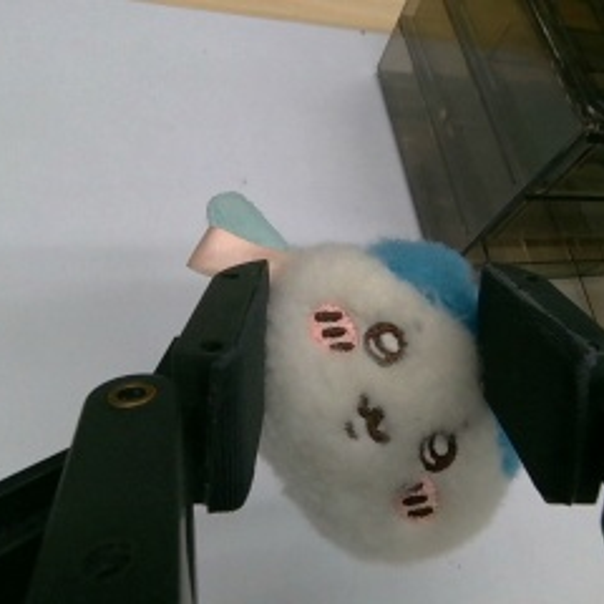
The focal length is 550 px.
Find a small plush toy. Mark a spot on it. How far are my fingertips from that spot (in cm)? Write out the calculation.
Where the fingertips would meet: pixel (386, 312), depth ≈ 11.2 cm
Small plush toy: pixel (386, 451), depth ≈ 8.3 cm
Ahead = object depth - fingertip depth = 8.3 - 11.2 = -2.9 cm
Right of the fingertips ≈ -0.2 cm
Down from the fingertips ≈ 2.1 cm
Distance = sqrt(ahead^2 + right^2 + down^2) = sqrt((-2.9)^2 + (-0.2)^2 + 2.1^2) = 3.6 cm
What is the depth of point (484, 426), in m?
0.09
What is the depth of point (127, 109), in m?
0.24
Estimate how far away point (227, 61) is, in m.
0.28
